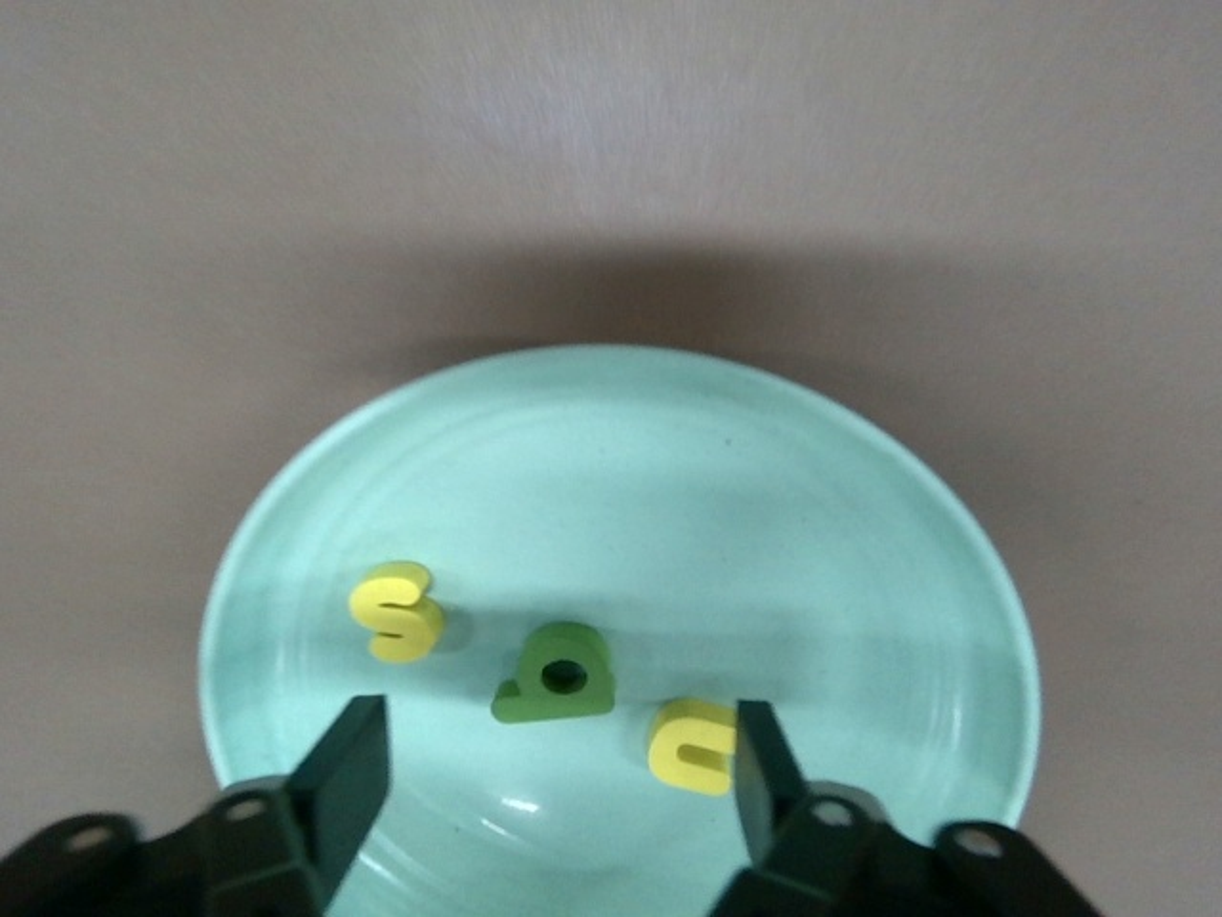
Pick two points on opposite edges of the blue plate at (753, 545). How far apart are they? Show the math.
Physical size: about 18.4 cm
Edges: (205, 631), (1028, 631)
Apparent size = 1028 - 205 = 823 px
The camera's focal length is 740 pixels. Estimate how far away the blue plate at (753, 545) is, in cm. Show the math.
Distance = focal length * physical size / apparent size = 740 * 18.4 / 823 = 16.5 cm
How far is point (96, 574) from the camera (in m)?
0.202
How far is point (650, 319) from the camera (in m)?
0.169
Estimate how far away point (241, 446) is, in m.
0.186
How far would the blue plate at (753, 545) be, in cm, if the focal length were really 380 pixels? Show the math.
Distance = focal length * physical size / apparent size = 380 * 18.4 / 823 = 8.5 cm
